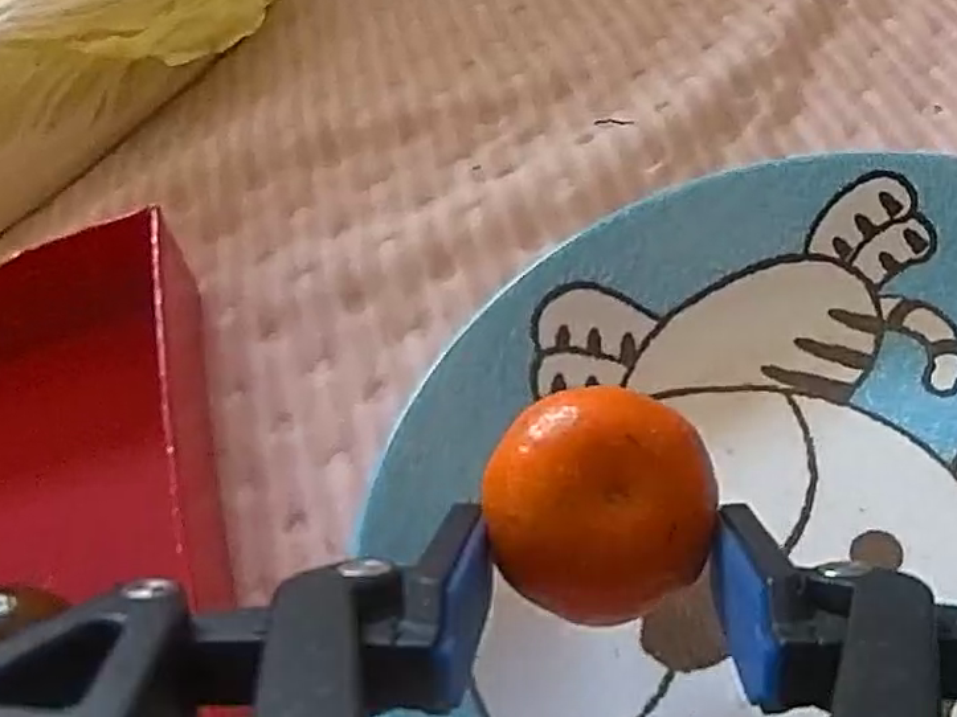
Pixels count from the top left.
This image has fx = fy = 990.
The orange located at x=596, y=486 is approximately 3.7 cm in width.
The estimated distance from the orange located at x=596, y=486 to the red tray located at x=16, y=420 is 18.4 cm.
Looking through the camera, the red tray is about 23.7 cm away.
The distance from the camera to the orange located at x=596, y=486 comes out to 14.7 cm.
